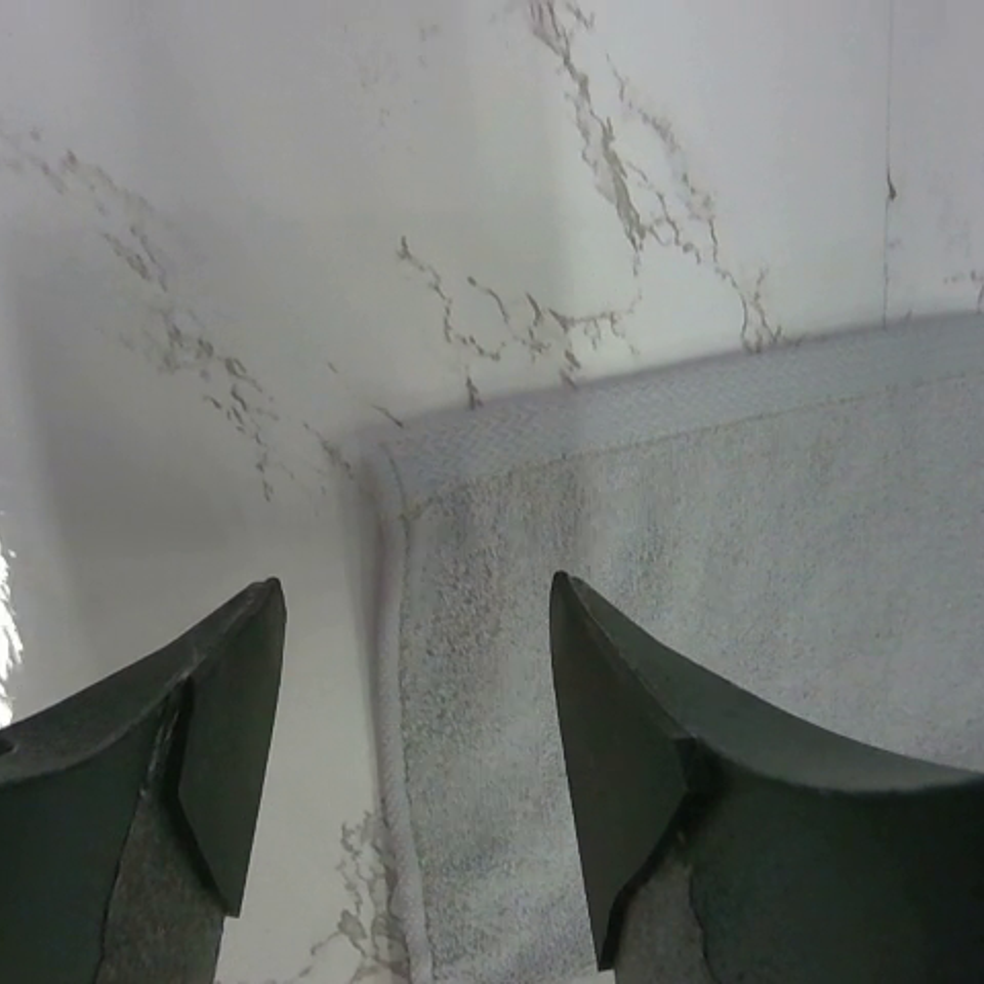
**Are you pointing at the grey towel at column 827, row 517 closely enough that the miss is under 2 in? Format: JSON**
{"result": false}

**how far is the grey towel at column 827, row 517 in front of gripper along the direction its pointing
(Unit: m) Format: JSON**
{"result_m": 0.049}

